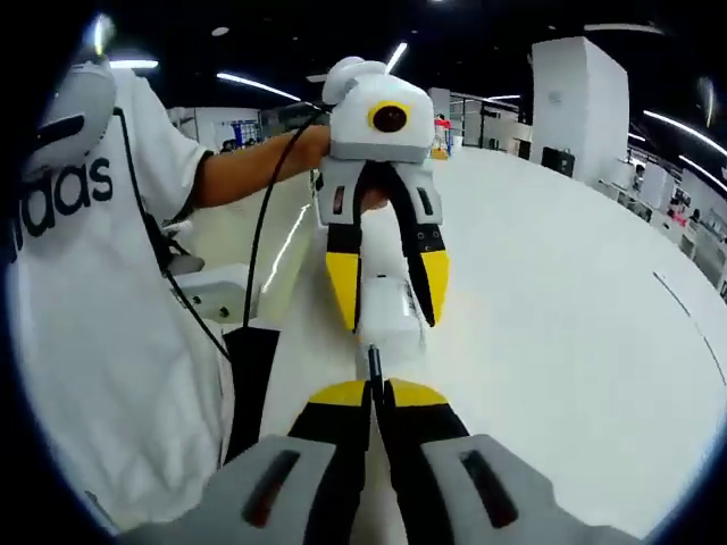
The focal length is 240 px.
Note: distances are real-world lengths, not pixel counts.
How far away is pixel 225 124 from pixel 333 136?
610.6 cm

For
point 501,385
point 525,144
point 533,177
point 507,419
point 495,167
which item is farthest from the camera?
point 525,144

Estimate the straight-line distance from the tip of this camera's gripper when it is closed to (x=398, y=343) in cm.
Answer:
2.0

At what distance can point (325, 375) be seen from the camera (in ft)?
0.475

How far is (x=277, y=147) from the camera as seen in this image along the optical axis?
0.247 meters

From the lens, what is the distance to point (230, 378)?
0.254 meters

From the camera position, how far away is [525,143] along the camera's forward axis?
2673 millimetres

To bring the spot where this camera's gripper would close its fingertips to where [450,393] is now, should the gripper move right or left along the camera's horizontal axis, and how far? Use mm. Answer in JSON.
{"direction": "right", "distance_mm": 34}

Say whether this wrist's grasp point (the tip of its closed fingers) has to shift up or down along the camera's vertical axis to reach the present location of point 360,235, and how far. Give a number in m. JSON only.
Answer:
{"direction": "up", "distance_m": 0.083}

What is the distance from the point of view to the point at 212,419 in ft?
0.624

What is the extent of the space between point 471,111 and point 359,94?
696.5 cm

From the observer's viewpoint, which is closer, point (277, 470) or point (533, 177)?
point (277, 470)

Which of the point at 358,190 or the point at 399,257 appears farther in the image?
the point at 399,257

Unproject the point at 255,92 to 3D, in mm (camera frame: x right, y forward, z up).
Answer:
(-3006, 4021, 4565)

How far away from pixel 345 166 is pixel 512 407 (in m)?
0.209

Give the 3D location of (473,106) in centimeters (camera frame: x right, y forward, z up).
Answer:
(257.5, 482.9, 457.4)

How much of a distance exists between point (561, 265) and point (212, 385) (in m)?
0.467

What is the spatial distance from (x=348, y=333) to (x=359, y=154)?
0.137m

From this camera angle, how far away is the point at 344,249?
151mm

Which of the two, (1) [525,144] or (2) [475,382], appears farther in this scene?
(1) [525,144]

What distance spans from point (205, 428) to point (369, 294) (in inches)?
9.32

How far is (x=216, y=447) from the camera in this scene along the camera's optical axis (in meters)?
0.168

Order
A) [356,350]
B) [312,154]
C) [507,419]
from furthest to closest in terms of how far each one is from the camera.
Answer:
[312,154], [356,350], [507,419]

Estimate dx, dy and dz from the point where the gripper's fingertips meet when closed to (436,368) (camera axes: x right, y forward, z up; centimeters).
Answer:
(2.8, 1.9, -0.5)

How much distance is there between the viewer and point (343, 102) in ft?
0.431

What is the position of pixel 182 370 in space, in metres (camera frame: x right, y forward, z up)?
(-0.212, 0.182, -0.102)

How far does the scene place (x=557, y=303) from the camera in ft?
0.607
